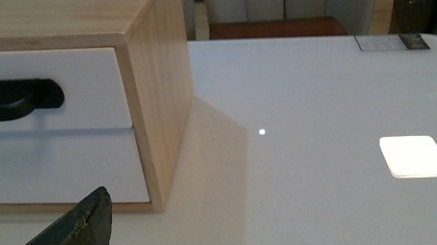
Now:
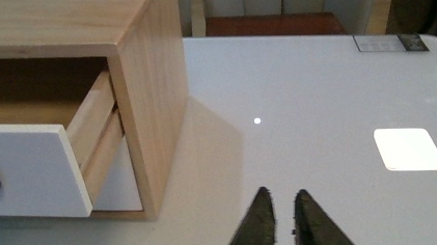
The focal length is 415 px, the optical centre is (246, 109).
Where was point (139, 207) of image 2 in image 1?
[146, 198]
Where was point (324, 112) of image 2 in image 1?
[327, 109]
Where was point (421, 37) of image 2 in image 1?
[422, 36]
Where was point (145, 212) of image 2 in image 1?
[152, 203]
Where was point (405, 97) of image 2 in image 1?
[407, 93]
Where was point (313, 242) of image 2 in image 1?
on the gripper
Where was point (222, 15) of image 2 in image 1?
[225, 21]
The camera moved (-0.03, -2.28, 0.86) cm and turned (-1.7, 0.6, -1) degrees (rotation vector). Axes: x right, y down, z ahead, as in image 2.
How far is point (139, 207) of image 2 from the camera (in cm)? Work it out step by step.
In image 1: (146, 198)
Lens distortion: small
With the camera's turn undone = (146, 198) rotated by (1.7, -0.6, 1) degrees = (141, 184)
Shift in y = 184 − 207 = -23 px
Pixels from centre = 184 − 109 = 75 px
Depth = (focal length × move down − pixels from centre × move ahead) / shift = (415 × (-2.28) − 75 × 0.86) / (-23) = (-946.2 − 64.5) / (-23) = -1010.7 / (-23) = 43.9 cm
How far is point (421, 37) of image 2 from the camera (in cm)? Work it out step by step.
In image 1: (422, 36)
Lens distortion: small
With the camera's turn undone = (422, 36) rotated by (1.7, -0.6, 1) degrees = (419, 27)
Shift in y = 27 − 37 = -10 px
Pixels from centre = 27 − 109 = -82 px
Depth = (focal length × move down − pixels from centre × move ahead) / shift = (415 × (-2.28) − (-82) × 0.86) / (-10) = (-946.2 − (-70.52)) / (-10) = -875.68 / (-10) = 87.6 cm
